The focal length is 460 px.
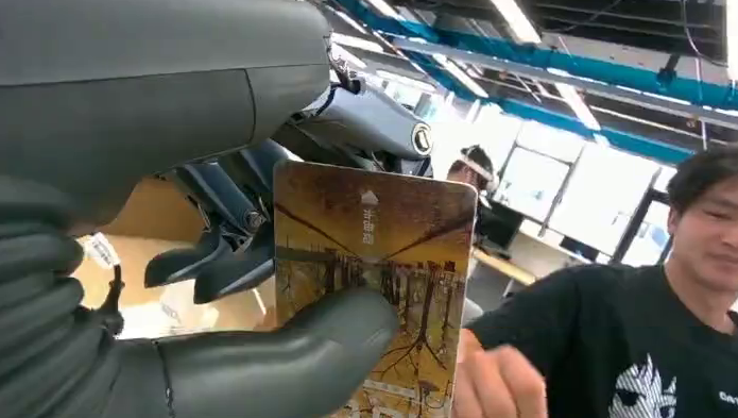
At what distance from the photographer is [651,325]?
64.3 centimetres

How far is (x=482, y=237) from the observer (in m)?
3.019

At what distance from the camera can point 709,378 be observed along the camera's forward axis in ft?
1.958

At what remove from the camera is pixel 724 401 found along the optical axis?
0.584 metres

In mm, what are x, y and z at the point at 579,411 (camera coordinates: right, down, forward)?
(321, 308, 660)

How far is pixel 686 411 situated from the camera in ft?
1.958

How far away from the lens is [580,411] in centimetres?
66.0

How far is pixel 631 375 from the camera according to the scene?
2.067 feet

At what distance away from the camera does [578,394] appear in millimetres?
666

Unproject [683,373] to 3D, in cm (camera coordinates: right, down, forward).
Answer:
(44.7, 23.4, 60.8)

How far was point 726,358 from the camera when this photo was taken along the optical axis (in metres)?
0.602

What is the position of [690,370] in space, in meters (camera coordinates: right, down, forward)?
(0.457, 0.229, 0.606)
